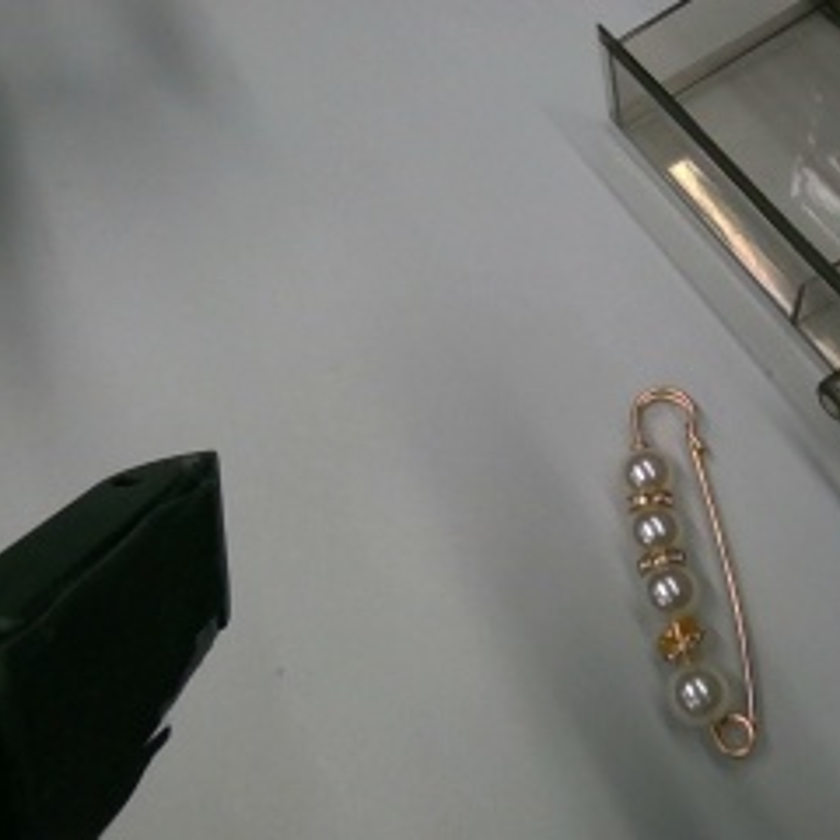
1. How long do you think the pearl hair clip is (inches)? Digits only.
3.0
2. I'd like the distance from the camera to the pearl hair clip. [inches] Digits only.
5.6
